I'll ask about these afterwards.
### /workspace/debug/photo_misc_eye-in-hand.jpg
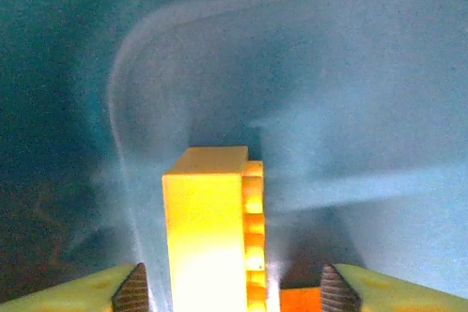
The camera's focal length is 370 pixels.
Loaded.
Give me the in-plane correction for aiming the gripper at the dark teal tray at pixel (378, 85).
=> Move 4.3 cm to the right and 4.0 cm up to align with the dark teal tray at pixel (378, 85).
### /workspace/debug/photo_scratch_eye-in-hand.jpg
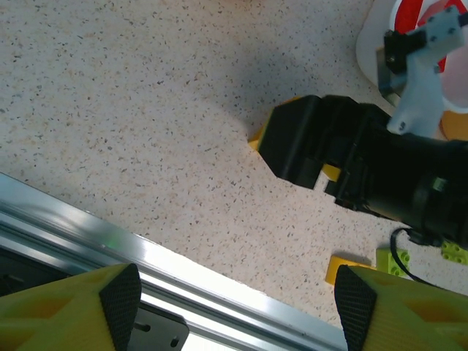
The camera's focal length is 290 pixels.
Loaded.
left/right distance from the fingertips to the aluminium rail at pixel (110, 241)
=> About 11.6 cm to the left.
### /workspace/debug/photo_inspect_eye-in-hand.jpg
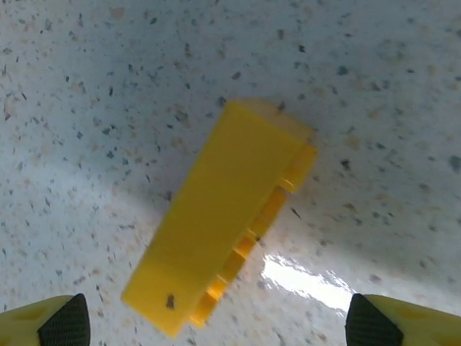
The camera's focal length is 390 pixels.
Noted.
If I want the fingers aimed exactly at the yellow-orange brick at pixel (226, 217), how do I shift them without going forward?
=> Roughly 0.2 cm to the right and 2.2 cm up.
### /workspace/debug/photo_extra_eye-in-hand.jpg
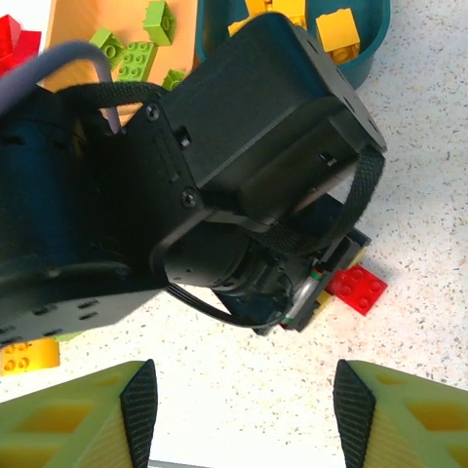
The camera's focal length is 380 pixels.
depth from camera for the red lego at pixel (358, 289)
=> It's about 30.4 cm away.
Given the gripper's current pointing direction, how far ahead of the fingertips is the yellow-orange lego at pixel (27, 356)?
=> 20.8 cm forward.
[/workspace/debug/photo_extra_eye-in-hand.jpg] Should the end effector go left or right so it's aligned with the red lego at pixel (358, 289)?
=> My answer: right.
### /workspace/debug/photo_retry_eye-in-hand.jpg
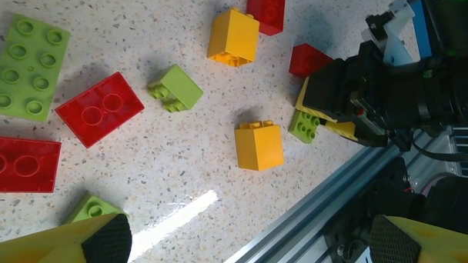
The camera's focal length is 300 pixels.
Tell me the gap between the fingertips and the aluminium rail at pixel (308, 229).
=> Close to 28.4 cm.
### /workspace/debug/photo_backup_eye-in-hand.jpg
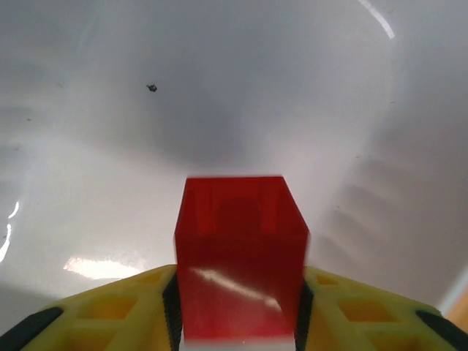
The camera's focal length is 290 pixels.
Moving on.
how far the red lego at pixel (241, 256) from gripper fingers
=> Approximately 2.6 cm.
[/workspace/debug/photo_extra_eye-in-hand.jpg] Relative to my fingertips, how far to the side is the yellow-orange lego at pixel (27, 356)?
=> Maybe 20.7 cm to the left.
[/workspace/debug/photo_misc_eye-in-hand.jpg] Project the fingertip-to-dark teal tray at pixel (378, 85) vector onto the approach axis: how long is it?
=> Approximately 3.7 cm.
